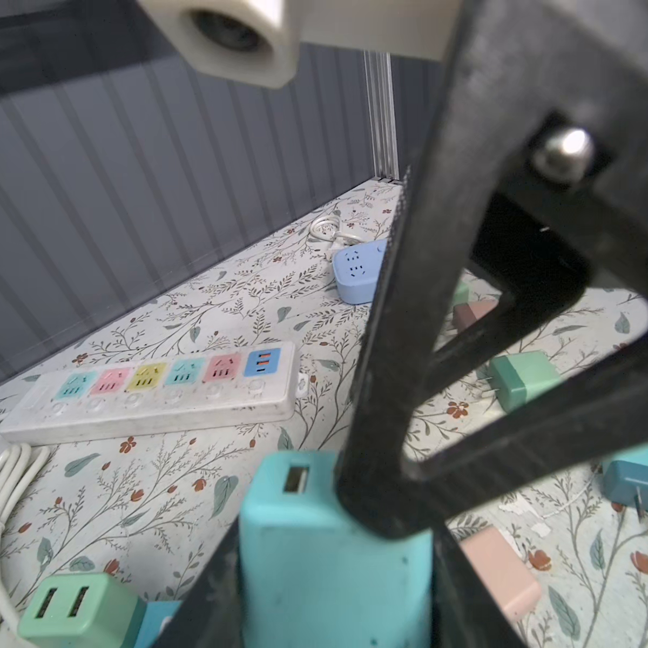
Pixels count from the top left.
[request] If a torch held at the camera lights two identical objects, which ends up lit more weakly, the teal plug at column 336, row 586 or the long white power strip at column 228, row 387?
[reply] the long white power strip
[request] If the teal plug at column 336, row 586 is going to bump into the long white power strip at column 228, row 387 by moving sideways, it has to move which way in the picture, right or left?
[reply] left
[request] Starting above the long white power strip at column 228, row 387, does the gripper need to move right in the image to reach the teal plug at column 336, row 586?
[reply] yes
